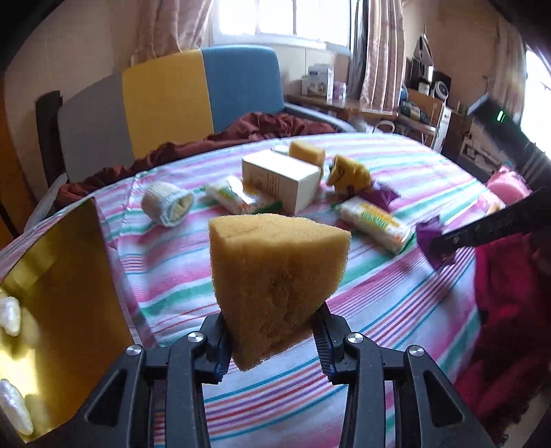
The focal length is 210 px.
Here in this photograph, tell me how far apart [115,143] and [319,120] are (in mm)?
885

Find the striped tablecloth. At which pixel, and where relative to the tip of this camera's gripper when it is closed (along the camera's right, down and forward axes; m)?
(379, 310), offset (0.096, 0.029, 0.038)

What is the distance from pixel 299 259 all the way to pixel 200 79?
99.9 cm

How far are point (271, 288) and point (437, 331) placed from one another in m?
0.19

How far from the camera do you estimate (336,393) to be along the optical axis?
0.12 m

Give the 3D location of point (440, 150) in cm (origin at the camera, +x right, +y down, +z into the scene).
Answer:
(179.4, -97.7, 158.3)

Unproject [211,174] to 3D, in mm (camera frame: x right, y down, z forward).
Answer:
(-111, -119, 352)

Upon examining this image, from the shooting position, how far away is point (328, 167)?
37.8cm

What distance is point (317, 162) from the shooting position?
288 mm

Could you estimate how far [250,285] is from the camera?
0.07 metres

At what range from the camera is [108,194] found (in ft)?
1.07

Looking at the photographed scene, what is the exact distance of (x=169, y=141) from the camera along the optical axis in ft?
2.53

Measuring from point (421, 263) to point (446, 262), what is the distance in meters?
0.04

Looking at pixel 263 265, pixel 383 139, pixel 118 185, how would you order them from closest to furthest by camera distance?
1. pixel 263 265
2. pixel 118 185
3. pixel 383 139

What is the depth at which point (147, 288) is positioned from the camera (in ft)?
0.61

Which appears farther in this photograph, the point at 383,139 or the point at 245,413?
the point at 383,139

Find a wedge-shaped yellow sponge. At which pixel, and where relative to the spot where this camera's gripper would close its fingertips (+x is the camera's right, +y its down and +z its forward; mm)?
(276, 276), offset (1, -22, -56)

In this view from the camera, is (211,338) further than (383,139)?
No

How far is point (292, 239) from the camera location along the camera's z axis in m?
0.07
